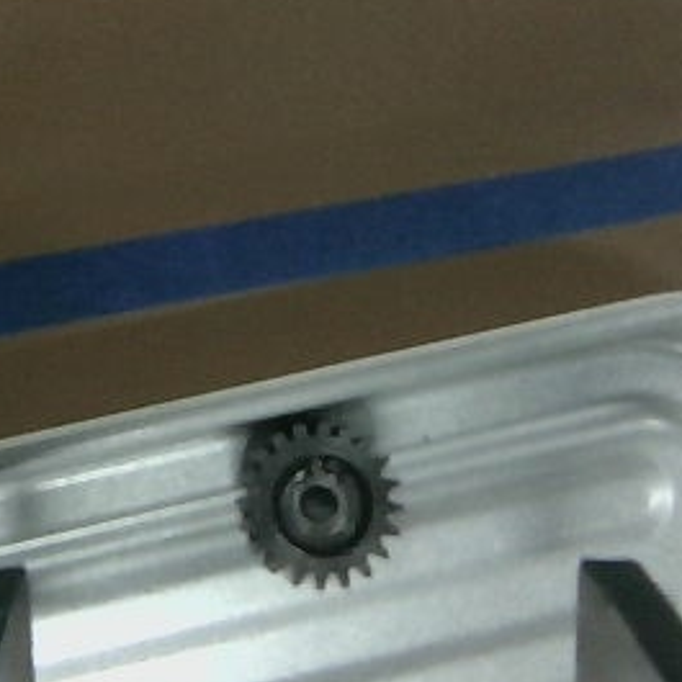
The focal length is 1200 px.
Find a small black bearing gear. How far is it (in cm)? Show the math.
Pixel: (317, 503)
Opposite edges: (288, 425), (349, 578)
Apparent span = sqrt((349 - 288)**2 + (578 - 425)**2) = 165 px
Physical span ~ 2.1 cm
Depth = focal length * physical span / apparent span = 1200 * 2.1 / 165 = 15.3 cm
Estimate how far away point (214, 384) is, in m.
0.168
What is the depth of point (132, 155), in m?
0.167
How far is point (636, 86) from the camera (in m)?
0.174
